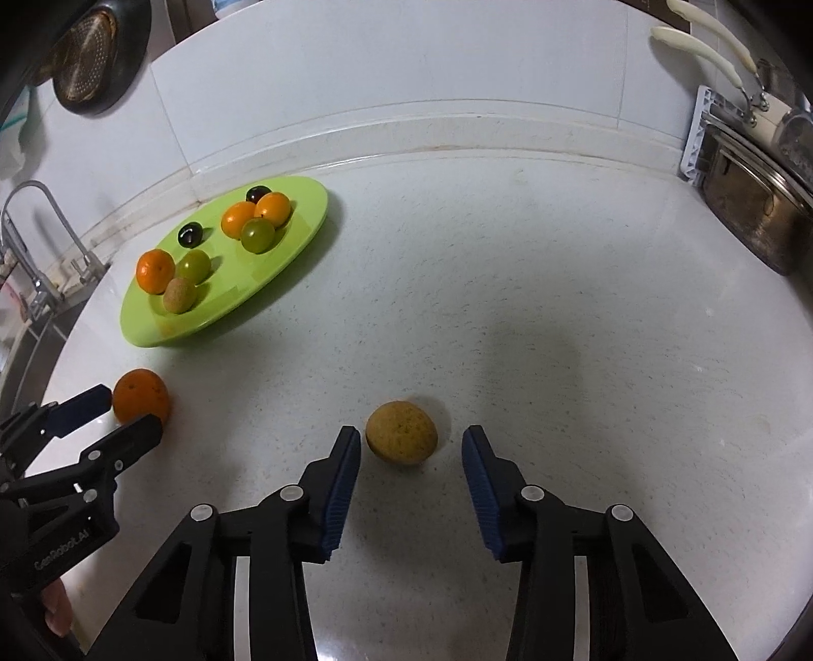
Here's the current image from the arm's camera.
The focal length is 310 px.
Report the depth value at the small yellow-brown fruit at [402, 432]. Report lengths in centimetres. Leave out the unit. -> 11.0
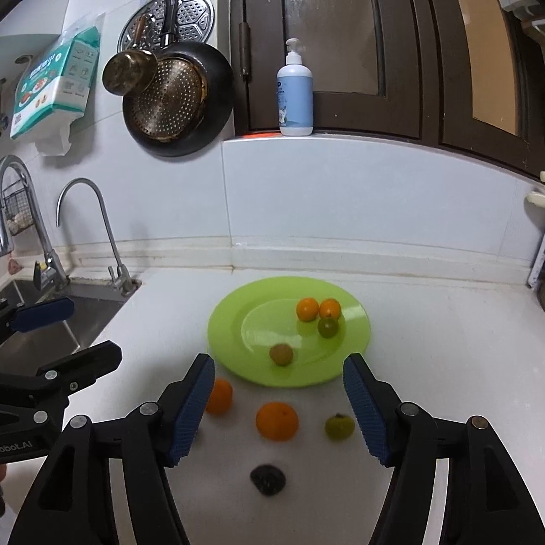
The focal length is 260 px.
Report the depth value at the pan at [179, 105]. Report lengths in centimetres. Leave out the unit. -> 31.2
